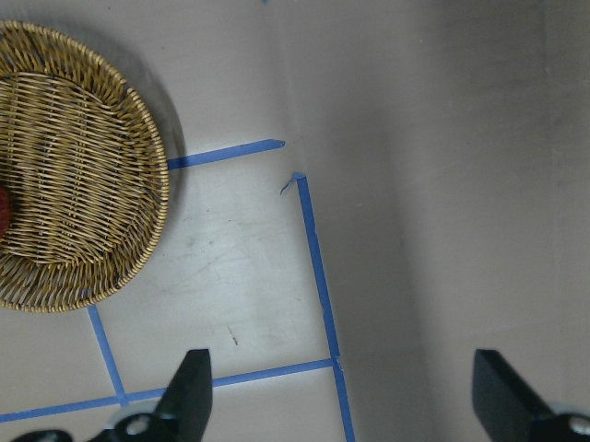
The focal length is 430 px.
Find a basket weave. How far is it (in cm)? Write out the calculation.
Pixel: (85, 170)
Edge pixels: (84, 46), (84, 306)
Size in pixels = 306 − 46 = 260 px
Actual size ≈ 22.7 cm
Distance from the camera = focal length × actual size ÷ size in pixels = 430 × 22.7 ÷ 260 = 37.5 cm
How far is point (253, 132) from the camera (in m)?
0.392
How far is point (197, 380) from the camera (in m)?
0.123
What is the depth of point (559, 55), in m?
0.378
